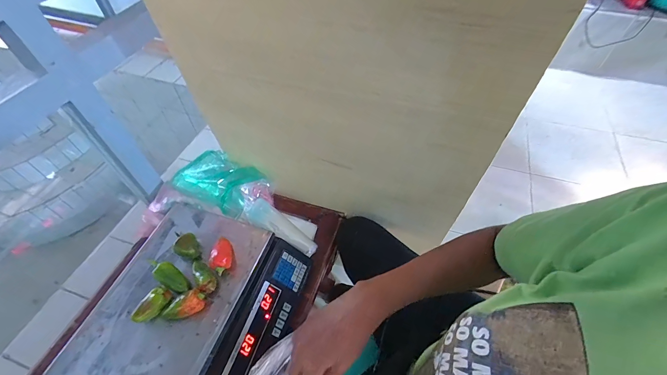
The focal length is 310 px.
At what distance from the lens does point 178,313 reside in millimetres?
500

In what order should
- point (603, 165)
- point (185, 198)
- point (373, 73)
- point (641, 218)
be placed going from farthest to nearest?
point (603, 165), point (185, 198), point (373, 73), point (641, 218)

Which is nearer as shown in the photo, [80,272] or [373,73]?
[373,73]

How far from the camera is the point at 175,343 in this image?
1.626ft

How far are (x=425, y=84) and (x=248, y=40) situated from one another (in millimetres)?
256

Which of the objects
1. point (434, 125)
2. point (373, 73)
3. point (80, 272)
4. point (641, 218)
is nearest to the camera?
point (641, 218)

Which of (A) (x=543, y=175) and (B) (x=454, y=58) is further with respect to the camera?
(A) (x=543, y=175)

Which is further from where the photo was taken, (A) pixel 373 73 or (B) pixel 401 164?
(B) pixel 401 164

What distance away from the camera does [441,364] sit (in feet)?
0.939

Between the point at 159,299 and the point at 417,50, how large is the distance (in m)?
0.535

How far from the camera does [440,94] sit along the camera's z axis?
0.407 meters

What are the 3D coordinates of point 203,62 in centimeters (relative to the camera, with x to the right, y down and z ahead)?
(-21.0, -20.2, 49.9)

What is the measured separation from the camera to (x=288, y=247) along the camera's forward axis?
25.17 inches

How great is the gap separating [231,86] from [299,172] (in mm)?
228

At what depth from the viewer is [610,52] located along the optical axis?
1.648 meters

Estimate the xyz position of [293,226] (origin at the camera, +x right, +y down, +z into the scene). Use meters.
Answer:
(-0.093, 0.091, 0.725)

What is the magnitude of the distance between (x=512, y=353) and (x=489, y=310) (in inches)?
1.60

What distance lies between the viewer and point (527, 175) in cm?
134.7

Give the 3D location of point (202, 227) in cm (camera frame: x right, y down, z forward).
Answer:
(-26.1, 8.0, 61.6)

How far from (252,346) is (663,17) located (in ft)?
7.823

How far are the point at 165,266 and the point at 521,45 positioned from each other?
0.600 m

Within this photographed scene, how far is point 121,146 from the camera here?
2.091 ft

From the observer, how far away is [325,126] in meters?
0.533
